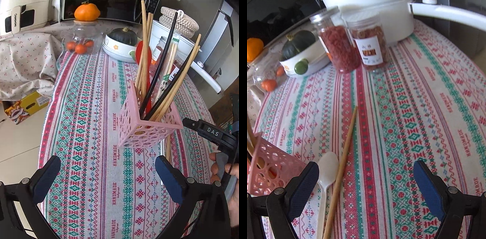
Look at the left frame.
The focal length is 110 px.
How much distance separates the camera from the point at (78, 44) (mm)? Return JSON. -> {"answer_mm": 307}
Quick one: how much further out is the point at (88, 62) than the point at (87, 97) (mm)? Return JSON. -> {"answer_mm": 72}
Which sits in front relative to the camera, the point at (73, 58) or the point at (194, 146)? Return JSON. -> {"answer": "point at (194, 146)"}
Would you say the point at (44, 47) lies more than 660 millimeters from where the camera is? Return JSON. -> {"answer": false}
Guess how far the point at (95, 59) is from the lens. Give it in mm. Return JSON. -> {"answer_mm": 332}
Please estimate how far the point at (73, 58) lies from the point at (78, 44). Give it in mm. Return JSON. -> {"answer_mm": 59}
